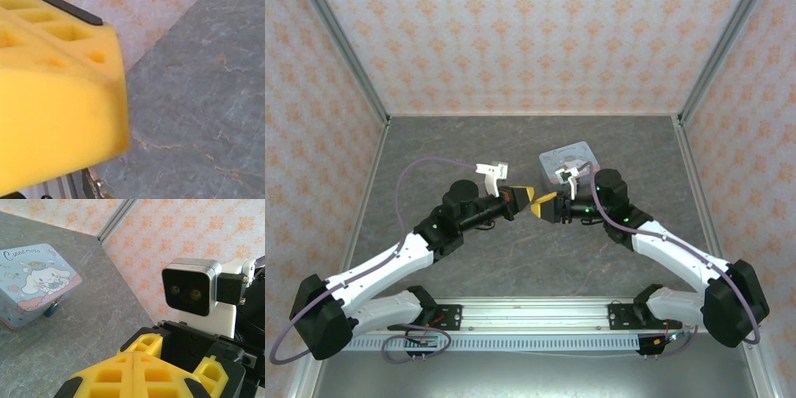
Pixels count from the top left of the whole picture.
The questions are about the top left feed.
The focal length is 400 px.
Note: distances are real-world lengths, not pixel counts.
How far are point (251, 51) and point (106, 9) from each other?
11.3 inches
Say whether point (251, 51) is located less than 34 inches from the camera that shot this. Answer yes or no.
yes
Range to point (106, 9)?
27.4 inches
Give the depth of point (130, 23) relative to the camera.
28.2 inches
